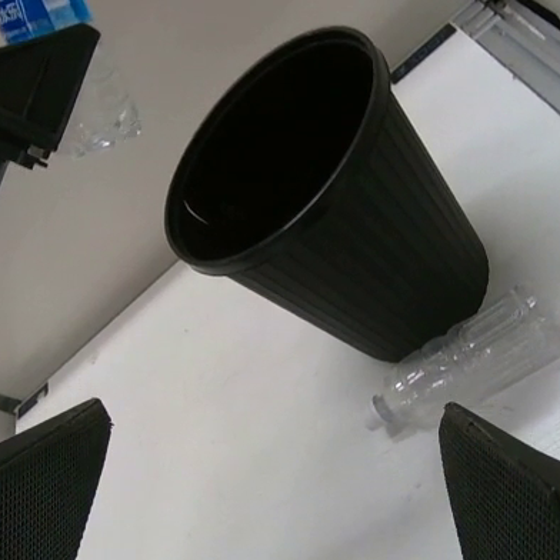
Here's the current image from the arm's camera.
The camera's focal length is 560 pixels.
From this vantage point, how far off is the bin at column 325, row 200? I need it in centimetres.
40.1 centimeters

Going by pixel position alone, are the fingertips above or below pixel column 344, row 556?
above

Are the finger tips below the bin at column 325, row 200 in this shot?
yes

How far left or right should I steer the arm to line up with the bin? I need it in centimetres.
right: 2.5 centimeters

